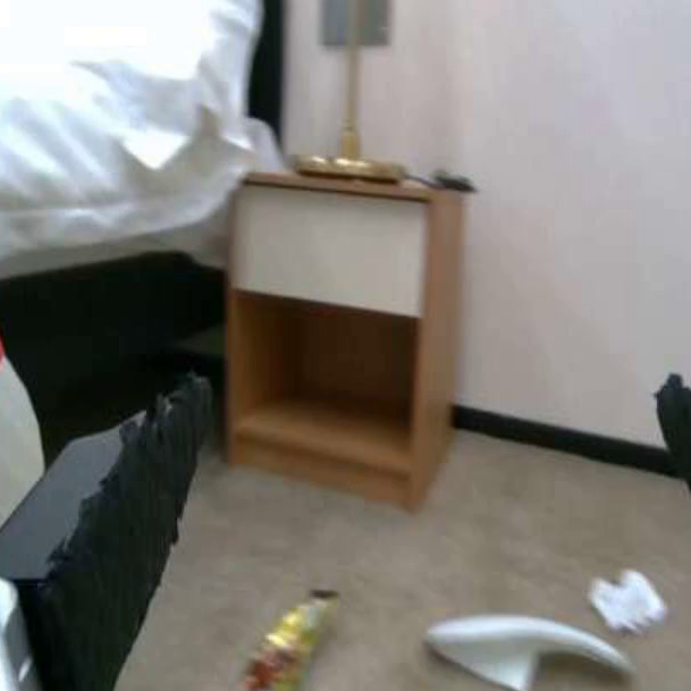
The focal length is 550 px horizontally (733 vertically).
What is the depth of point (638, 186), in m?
1.15
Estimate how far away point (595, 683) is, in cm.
69.0
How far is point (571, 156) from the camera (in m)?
1.18
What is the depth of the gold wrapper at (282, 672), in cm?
68.8
